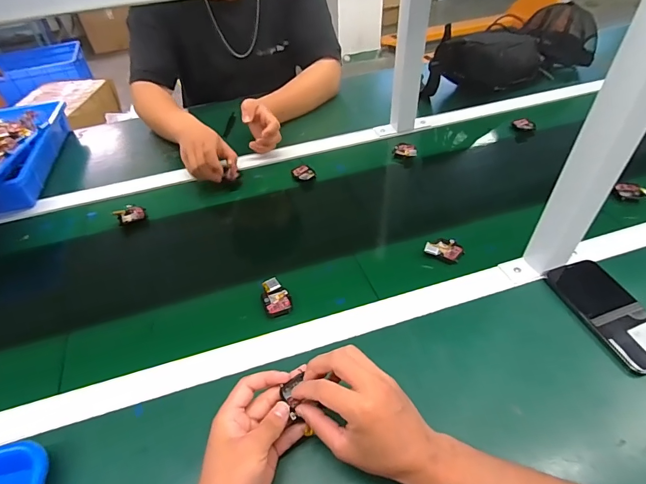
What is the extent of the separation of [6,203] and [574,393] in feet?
2.817

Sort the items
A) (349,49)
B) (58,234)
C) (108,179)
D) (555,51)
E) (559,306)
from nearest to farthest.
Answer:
(559,306) < (58,234) < (108,179) < (555,51) < (349,49)

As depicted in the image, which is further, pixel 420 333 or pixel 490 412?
pixel 420 333

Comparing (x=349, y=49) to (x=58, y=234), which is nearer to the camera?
(x=58, y=234)

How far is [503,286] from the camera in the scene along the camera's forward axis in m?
0.526

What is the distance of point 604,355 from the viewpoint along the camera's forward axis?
0.443 meters

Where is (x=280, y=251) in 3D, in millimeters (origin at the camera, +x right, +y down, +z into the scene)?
(-97, 25, 885)

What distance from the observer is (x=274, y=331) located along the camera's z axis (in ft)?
1.647

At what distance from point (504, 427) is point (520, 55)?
30.79 inches

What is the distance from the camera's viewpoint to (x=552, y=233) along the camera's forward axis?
1.650 ft

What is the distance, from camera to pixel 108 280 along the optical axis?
27.97 inches

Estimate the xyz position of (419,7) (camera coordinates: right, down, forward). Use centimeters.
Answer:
(15.9, -38.7, 68.3)

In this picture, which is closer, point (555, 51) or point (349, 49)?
point (555, 51)

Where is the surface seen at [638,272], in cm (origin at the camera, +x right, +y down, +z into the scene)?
(42.9, 4.3, 53.8)

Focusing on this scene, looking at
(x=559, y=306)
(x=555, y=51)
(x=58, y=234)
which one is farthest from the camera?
(x=555, y=51)

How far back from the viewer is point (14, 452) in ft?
1.173

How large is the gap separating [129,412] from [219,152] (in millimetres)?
473

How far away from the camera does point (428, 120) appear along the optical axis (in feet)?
2.795

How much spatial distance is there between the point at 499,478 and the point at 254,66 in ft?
3.063

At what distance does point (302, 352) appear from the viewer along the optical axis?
0.473m

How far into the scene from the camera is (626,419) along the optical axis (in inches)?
15.46

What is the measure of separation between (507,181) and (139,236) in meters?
0.785

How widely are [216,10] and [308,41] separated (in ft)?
0.676
